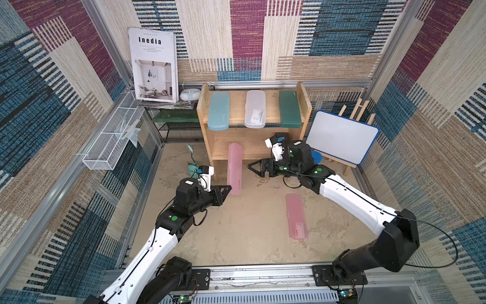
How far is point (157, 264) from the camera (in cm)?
47.6
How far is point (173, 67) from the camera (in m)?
0.80
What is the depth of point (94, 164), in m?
0.68
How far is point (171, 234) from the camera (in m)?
0.51
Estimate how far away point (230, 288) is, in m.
0.74
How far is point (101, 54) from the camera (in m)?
0.78
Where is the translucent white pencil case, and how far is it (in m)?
(255, 111), 0.704 m
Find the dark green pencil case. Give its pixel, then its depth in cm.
(290, 117), 69.9 cm
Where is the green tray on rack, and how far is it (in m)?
(164, 116), 1.004 m
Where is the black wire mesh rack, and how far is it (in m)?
(171, 131), 1.206 m
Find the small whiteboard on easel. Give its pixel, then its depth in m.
(346, 141), 0.929 m
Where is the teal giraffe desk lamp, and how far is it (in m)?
(190, 148), 0.872 m
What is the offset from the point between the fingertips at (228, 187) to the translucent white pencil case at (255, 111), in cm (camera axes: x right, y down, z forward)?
10.0, -28.7, -4.9
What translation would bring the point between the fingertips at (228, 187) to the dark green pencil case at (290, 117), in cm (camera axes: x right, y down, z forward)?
22.8, -26.4, -5.4
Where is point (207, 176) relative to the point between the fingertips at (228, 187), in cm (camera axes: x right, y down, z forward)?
-7.0, -5.0, -7.0
